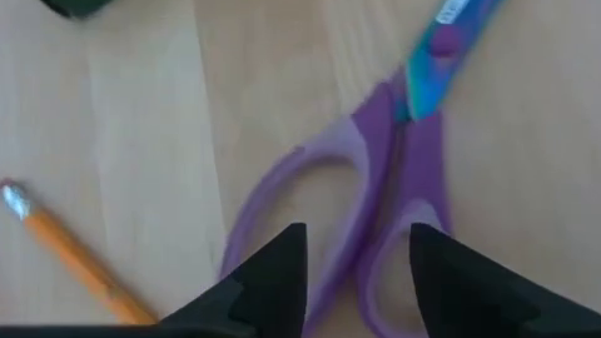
1. What left-right shift would put the TCP in line with the purple-handled scissors at (386, 142)?
right 0.4 inches
2. How far up or down in the gripper frame must the TCP shift to be aligned with the purple-handled scissors at (386, 142)?
up 0.8 inches
3. how far do the fingers have to go forward to get to the purple-handled scissors at (386, 142)
about 1.0 inches
